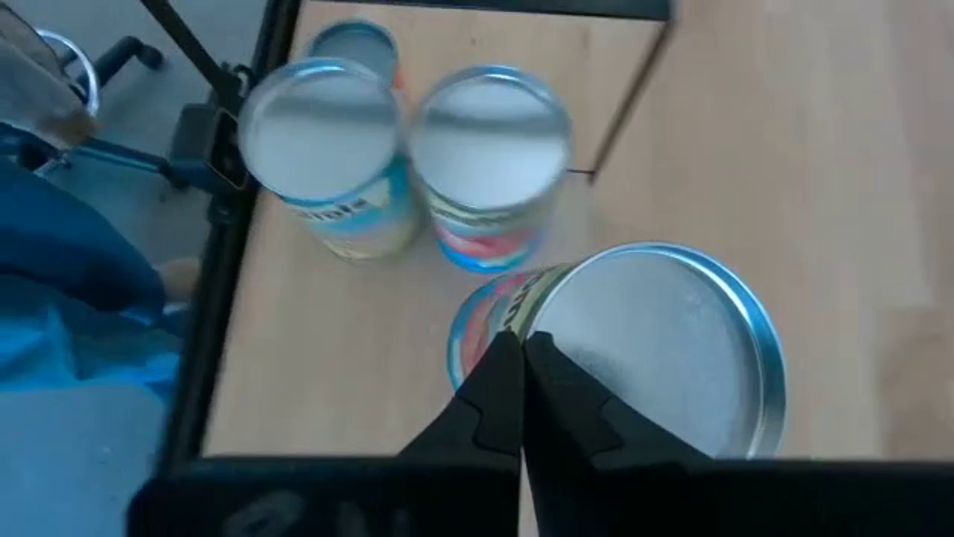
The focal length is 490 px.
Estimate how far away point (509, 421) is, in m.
0.064
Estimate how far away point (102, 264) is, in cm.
81.7
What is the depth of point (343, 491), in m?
0.034
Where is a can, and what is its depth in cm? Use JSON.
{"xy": [488, 136], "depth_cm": 20.5}
